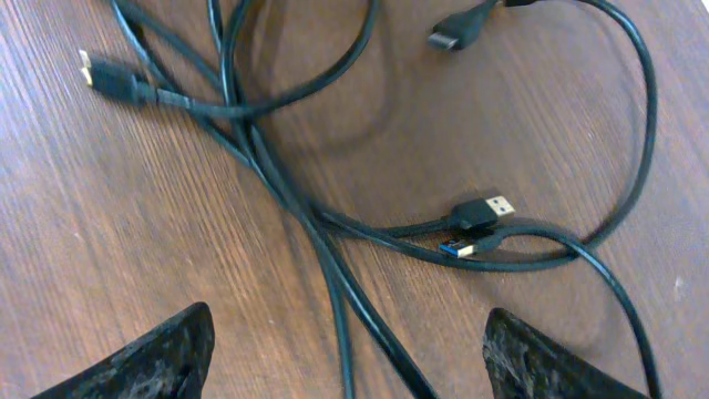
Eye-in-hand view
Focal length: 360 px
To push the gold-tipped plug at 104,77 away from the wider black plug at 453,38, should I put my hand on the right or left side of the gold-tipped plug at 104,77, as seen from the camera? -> Right
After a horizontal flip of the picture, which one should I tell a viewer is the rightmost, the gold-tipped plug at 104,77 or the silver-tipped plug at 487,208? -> The gold-tipped plug
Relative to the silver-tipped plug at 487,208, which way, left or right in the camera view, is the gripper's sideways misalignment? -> Left
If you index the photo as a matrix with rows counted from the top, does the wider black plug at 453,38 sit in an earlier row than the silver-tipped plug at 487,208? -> Yes
